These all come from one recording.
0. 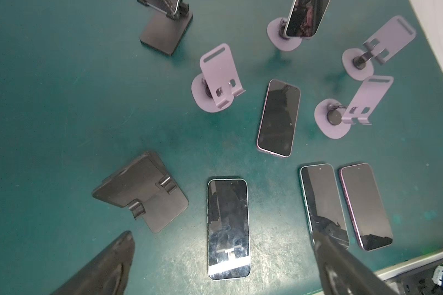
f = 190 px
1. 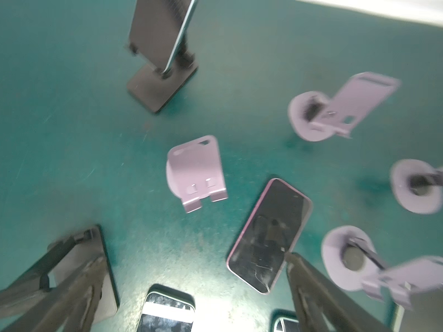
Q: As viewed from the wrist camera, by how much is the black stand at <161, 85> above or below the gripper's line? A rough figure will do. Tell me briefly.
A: I'd say 2 inches up.
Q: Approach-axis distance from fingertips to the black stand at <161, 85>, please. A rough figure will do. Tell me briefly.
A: Something like 11 inches.
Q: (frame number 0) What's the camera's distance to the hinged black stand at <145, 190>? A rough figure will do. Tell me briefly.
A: That's 10 inches.
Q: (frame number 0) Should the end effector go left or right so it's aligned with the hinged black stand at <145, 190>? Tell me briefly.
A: Left, that's it.
